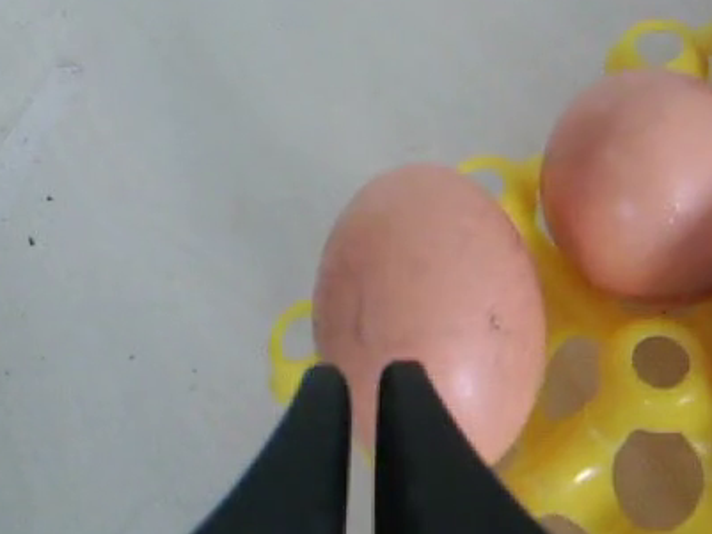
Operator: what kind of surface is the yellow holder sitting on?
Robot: Light grey surface with dark specks
Operator: Depth check: is the yellow tray near column 657, row 478 in front of the brown egg near column 423, row 291 from the camera's point of view?
Robot: no
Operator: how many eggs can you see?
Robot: There are two eggs in view.
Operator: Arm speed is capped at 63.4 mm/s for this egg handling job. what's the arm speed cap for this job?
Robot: 63.4 mm/s
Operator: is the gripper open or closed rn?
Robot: Nearly closed, slight gap
